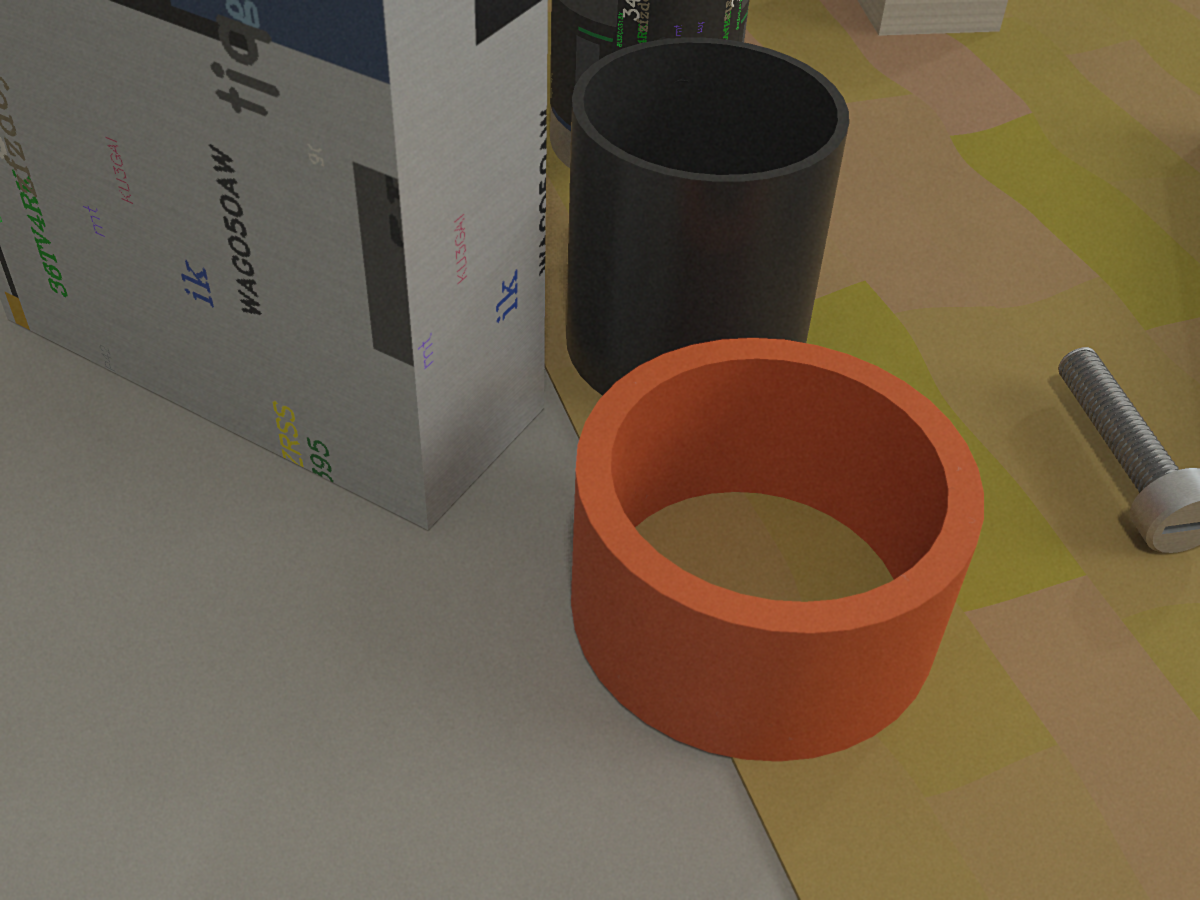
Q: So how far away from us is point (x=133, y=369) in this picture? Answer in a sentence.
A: The distance from the camera to point (x=133, y=369) is 37.1 cm.
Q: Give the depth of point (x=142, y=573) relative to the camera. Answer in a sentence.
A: In this image, the depth of point (x=142, y=573) is roughly 32.7 cm.
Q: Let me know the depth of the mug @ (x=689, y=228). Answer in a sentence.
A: Seen from the camera, the mug @ (x=689, y=228) lies at a depth of 32.5 cm.
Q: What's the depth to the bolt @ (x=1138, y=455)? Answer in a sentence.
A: From where the picture was taken, the bolt @ (x=1138, y=455) is about 34.8 cm away.
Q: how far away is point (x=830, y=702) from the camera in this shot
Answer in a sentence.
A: From the viewpoint of this photo, point (x=830, y=702) is 27.9 cm away.
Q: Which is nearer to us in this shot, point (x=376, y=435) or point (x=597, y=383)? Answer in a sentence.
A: Between point (x=376, y=435) and point (x=597, y=383), the lens is nearest to point (x=376, y=435).
